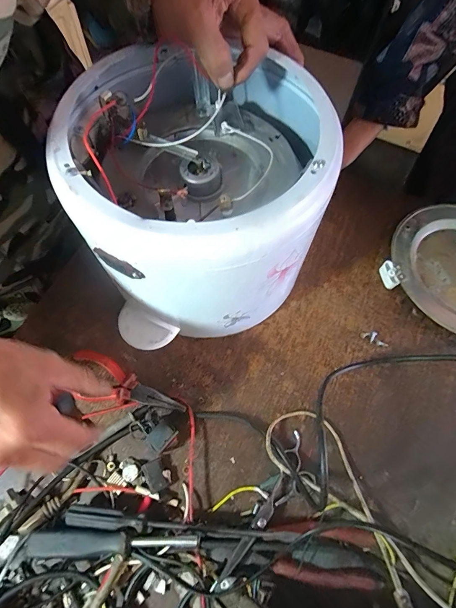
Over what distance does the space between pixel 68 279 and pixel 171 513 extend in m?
0.305

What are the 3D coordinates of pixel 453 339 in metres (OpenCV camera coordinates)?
(0.277, 0.044, 0.406)

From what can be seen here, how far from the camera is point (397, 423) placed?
1.242 feet

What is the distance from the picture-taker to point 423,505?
0.341m

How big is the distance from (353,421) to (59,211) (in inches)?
17.58

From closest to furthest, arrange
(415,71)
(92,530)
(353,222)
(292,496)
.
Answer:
(92,530), (292,496), (415,71), (353,222)

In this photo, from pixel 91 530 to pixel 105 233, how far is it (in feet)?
0.883

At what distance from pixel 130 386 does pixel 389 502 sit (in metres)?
0.300

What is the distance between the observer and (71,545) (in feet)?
0.981

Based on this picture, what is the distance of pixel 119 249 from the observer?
261 millimetres

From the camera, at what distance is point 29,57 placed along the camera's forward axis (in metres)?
0.346

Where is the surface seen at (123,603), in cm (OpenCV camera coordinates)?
(-9.5, 27.1, 30.0)

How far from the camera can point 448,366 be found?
396 millimetres

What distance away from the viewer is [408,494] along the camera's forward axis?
0.346m

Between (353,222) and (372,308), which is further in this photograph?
(353,222)

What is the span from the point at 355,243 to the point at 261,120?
0.699 feet

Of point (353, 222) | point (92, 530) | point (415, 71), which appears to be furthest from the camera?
point (353, 222)

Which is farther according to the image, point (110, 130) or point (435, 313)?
point (435, 313)

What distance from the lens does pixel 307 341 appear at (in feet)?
1.357

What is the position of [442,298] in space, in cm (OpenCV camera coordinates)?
(27.4, -0.7, 42.3)

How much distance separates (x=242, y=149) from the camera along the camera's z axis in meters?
0.362

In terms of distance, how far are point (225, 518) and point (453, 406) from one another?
0.287 metres
